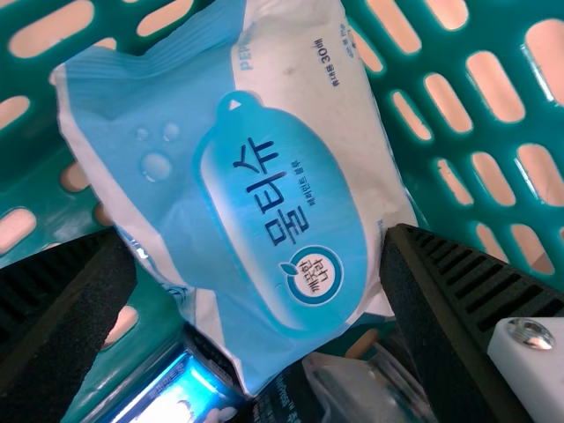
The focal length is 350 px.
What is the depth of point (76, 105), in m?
0.09
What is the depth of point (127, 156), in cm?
9.4
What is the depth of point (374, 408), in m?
0.12
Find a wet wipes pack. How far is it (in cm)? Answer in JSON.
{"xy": [230, 149], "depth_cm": 10.0}
